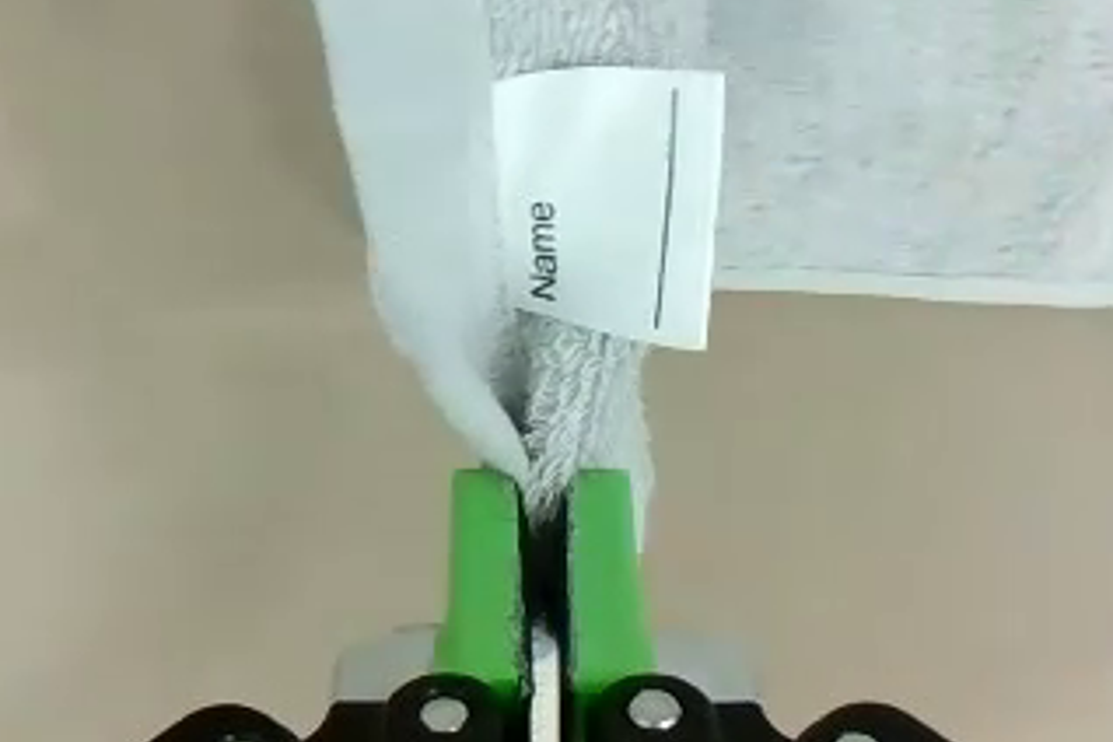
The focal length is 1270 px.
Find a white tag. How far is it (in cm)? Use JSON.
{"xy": [614, 208], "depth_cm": 15.3}
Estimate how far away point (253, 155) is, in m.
0.250
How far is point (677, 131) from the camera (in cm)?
15.2
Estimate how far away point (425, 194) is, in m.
0.153
